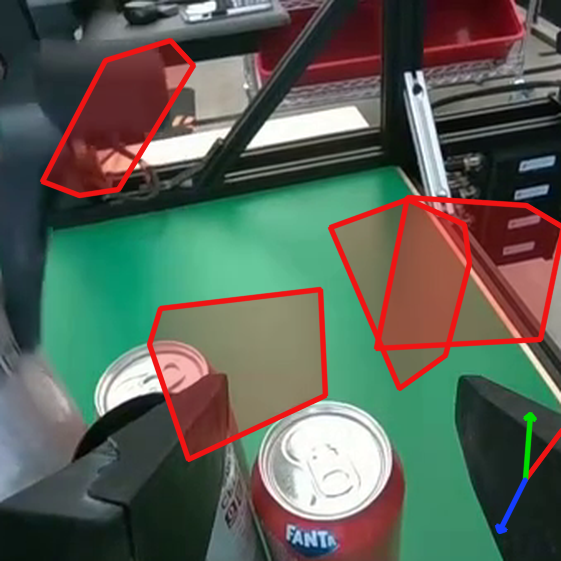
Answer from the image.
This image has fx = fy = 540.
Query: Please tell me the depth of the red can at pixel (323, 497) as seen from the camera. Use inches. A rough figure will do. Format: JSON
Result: {"answer_in": 8}
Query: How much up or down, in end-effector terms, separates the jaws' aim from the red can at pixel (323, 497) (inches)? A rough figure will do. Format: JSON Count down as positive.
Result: {"down_in": 3}
